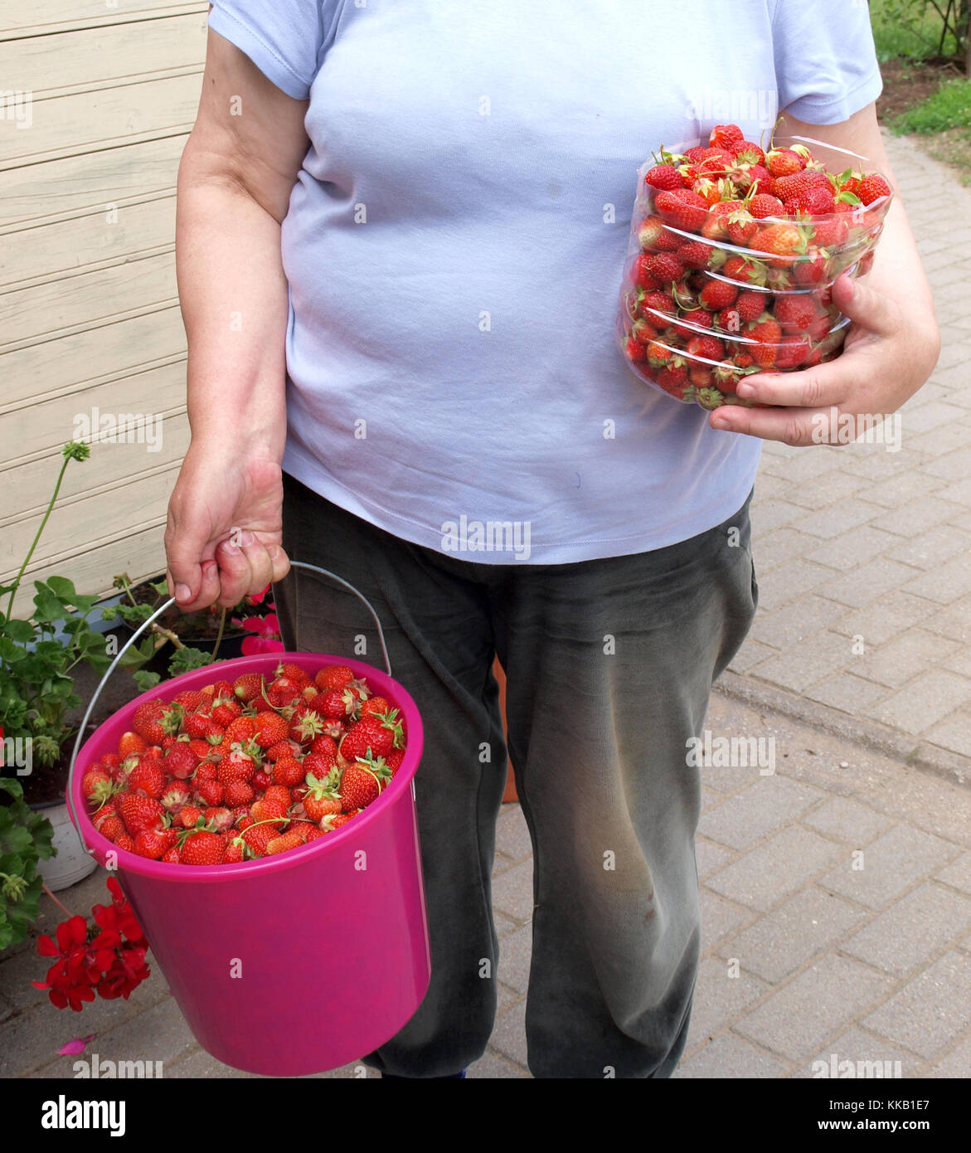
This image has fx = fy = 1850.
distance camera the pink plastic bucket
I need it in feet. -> 5.0
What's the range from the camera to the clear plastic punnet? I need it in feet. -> 4.7
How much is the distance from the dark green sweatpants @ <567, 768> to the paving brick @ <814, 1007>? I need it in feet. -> 2.2
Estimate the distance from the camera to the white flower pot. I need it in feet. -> 7.6
